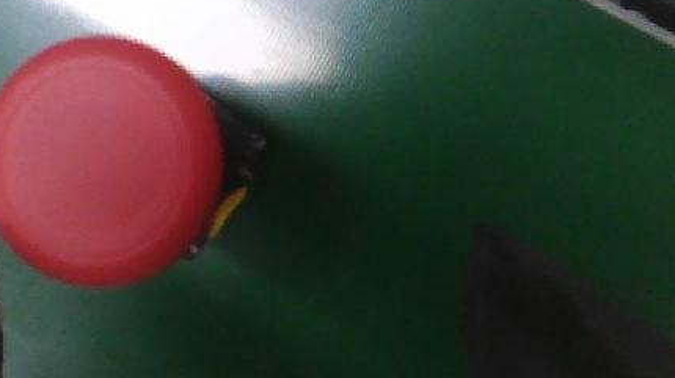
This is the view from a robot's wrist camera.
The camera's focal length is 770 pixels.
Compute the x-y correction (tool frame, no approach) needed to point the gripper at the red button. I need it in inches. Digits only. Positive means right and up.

-0.8, +1.0

